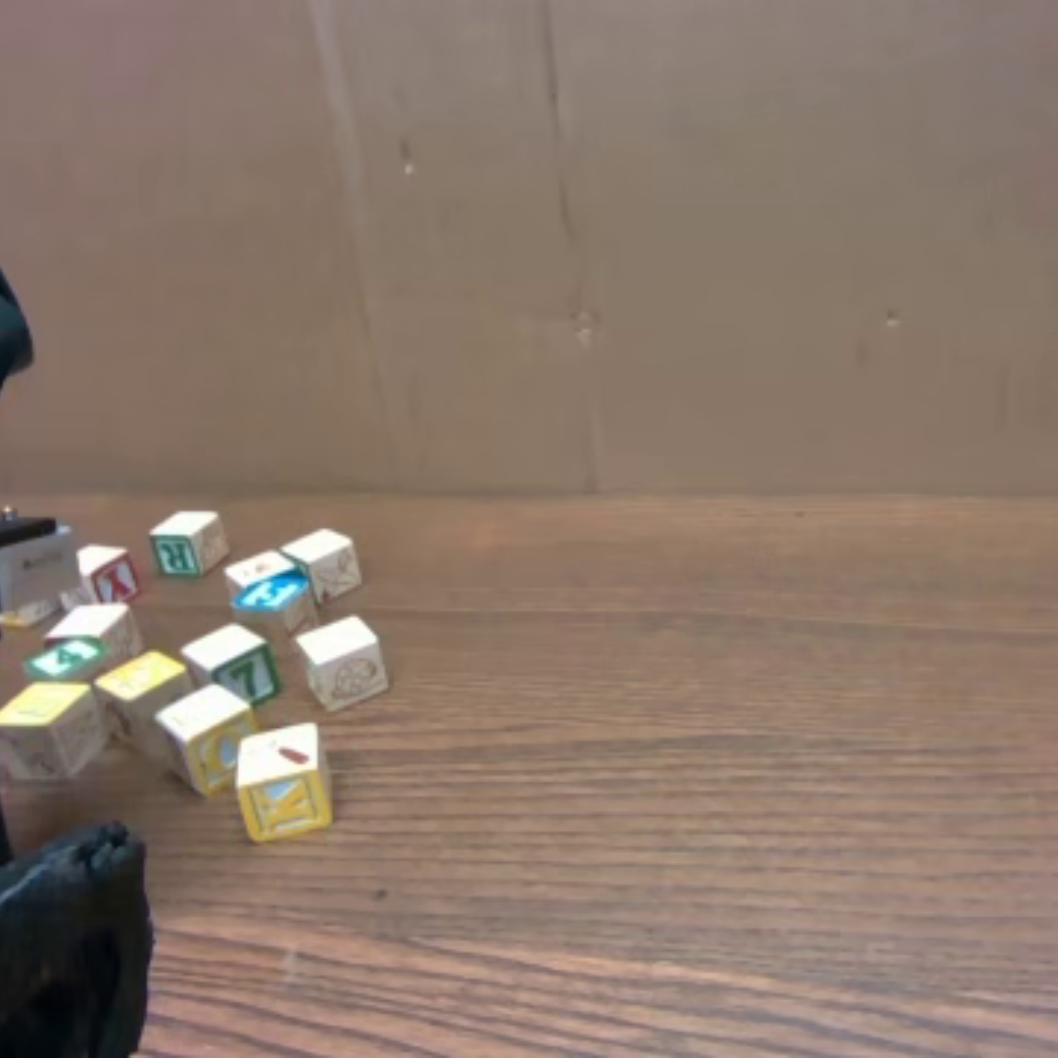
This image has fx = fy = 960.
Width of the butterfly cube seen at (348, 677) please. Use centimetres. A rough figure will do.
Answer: roughly 3 cm
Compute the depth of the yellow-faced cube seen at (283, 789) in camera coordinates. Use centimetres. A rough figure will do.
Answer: roughly 36 cm
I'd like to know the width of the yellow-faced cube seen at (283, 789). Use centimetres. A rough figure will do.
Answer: roughly 3 cm
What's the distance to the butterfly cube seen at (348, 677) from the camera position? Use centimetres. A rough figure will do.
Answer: roughly 44 cm
